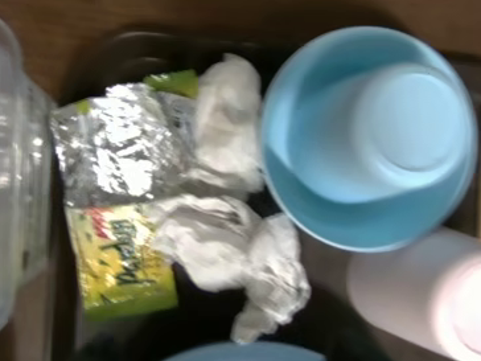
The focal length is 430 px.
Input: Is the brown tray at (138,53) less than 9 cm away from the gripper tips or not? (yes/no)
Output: no
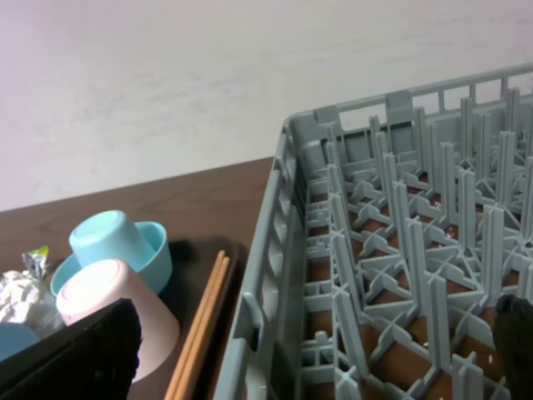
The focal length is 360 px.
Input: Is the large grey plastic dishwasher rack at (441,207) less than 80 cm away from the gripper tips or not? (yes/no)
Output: yes
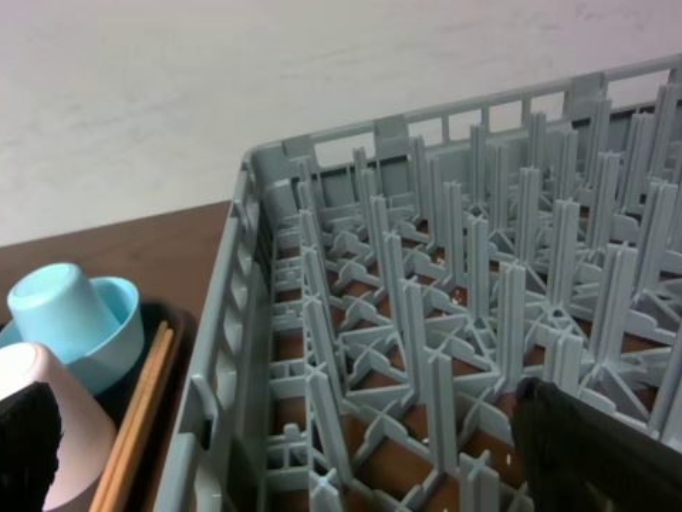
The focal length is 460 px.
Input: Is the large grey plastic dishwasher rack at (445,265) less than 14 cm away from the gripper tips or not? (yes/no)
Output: no
